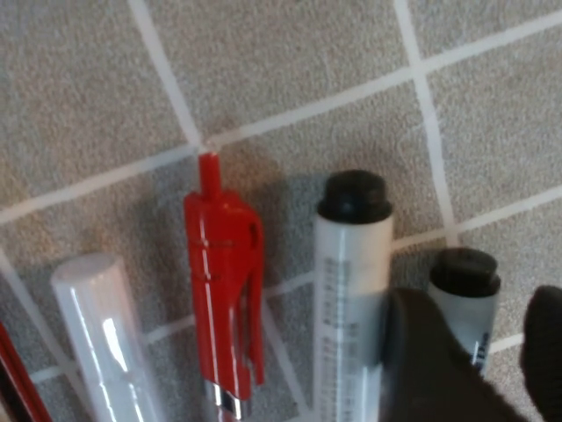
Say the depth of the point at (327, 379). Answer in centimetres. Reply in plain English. The point at (327, 379) sits 12.0 cm from the camera.
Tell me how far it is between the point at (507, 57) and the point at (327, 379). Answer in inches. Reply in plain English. The point at (327, 379) lies at a distance from the point at (507, 57) of about 3.1 in.
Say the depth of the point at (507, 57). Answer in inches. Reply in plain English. The estimated depth of the point at (507, 57) from the camera is 4.3 in.
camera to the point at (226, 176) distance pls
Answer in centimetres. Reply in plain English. The point at (226, 176) appears at a camera distance of 11.2 cm.
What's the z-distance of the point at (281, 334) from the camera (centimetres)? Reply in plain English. In camera coordinates, the point at (281, 334) has a depth of 12.8 cm.
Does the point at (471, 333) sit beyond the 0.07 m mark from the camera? Yes.
